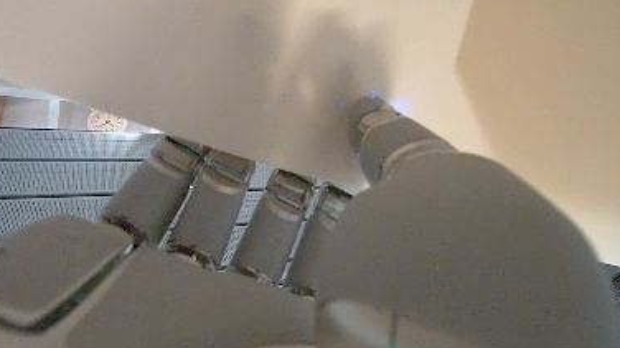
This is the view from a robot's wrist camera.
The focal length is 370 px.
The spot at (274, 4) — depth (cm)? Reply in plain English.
The z-distance from the camera to the spot at (274, 4) is 12 cm.
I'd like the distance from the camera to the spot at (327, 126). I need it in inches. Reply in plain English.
The estimated depth of the spot at (327, 126) from the camera is 5 in.
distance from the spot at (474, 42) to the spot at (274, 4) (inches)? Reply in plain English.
The actual distance between the spot at (474, 42) and the spot at (274, 4) is close to 3 in.
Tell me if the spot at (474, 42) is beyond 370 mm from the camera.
No
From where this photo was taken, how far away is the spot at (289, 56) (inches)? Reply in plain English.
Measured from the camera, the spot at (289, 56) is 5 in away.
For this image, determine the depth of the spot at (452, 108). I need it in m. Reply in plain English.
From where the picture was taken, the spot at (452, 108) is about 0.15 m away.
